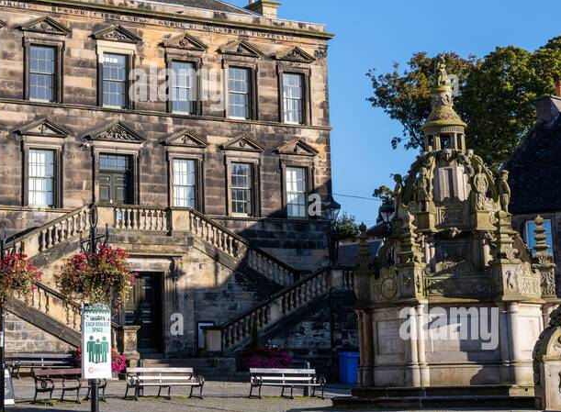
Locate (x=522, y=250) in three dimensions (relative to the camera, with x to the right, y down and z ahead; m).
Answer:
(4.03, 0.72, 20.51)

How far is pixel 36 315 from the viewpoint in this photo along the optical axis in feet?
107

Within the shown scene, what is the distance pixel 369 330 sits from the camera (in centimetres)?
2021

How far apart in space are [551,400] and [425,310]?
93.6 inches

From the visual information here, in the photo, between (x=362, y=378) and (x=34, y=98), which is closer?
(x=362, y=378)

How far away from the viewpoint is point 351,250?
66547mm

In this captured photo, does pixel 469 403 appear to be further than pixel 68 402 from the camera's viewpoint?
No

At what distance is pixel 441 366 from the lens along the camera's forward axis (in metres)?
19.5

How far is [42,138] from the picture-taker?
39774mm

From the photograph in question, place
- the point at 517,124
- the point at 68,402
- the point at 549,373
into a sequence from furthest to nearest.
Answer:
the point at 517,124
the point at 68,402
the point at 549,373

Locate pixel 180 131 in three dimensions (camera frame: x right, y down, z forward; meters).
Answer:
(-3.56, -2.64, 42.43)

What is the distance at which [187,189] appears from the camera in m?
42.6

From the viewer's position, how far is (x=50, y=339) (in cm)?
3276

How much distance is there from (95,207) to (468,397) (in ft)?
55.5

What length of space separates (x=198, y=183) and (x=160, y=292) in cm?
547

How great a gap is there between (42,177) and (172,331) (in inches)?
270

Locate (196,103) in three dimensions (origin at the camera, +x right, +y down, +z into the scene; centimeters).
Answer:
(-306, -373, 4325)

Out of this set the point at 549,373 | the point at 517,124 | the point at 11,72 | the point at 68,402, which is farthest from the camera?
the point at 517,124

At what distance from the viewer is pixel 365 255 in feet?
69.3

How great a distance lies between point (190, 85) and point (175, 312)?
30.4 ft

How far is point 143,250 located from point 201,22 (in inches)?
403

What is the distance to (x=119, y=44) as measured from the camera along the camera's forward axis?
4186 cm

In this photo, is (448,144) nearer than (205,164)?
Yes
